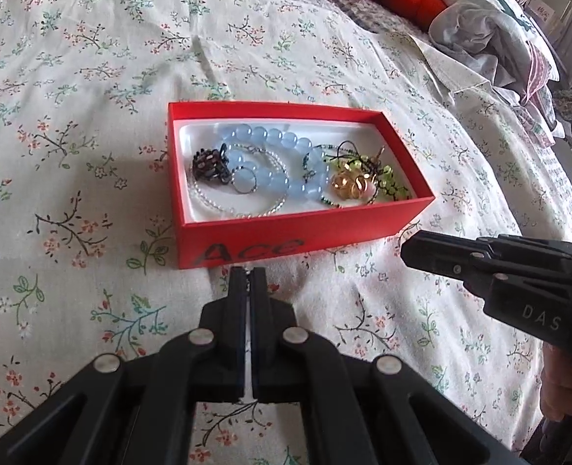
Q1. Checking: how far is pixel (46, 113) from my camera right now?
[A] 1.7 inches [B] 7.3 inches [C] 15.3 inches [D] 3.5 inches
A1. B

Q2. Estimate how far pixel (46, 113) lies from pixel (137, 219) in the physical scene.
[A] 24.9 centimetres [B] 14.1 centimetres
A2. B

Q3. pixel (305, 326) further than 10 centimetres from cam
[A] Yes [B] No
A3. A

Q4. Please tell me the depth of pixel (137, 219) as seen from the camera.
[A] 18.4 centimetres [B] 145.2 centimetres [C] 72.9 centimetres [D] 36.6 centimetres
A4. A

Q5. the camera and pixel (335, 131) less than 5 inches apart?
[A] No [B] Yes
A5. A

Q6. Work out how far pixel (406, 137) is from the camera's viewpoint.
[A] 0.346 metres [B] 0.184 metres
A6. A

